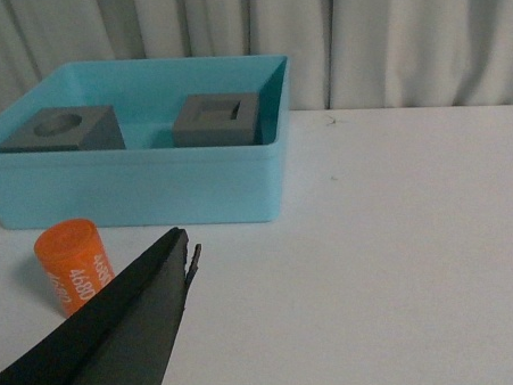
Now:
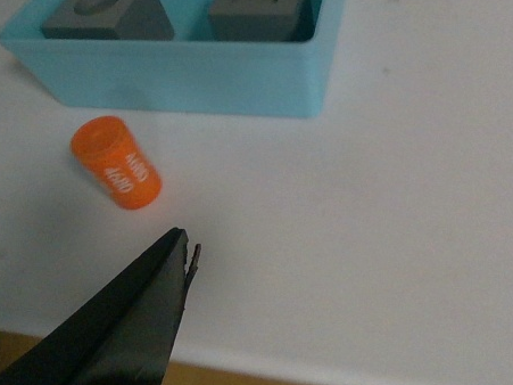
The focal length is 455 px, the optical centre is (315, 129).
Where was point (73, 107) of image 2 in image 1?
[18, 229]
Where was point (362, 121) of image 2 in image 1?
[318, 222]
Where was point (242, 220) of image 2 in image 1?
[210, 322]
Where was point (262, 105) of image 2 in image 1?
[223, 212]
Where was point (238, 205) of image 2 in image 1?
[204, 308]
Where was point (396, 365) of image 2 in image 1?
out of view
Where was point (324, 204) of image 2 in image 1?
[292, 298]
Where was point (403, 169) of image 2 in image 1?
[362, 259]
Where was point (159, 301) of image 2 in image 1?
on the gripper
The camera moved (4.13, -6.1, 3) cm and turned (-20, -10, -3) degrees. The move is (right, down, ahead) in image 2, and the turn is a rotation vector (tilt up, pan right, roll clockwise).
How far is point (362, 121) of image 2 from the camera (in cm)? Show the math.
Match in image 1: (318, 222)
Lens distortion: small
Without the rotation = (318, 222) rotated by (20, 10, 3) degrees = (398, 63)
Shift in y = 63 - 121 = -58 px
Pixels from centre = 63 - 129 = -66 px
Depth = (focal length * move down - pixels from centre * move ahead) / shift = (455 * (-6.1) - (-66) * 3) / (-58) = (-2775.5 - (-198)) / (-58) = -2577.5 / (-58) = 44.4 cm
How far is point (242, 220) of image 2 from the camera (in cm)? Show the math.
Match in image 1: (210, 322)
Lens distortion: small
Without the rotation = (210, 322) rotated by (20, 10, 3) degrees = (292, 147)
Shift in y = 147 - 220 = -73 px
Pixels from centre = 147 - 129 = 18 px
Depth = (focal length * move down - pixels from centre * move ahead) / shift = (455 * (-6.1) - 18 * 3) / (-73) = (-2775.5 - 54) / (-73) = -2829.5 / (-73) = 38.8 cm
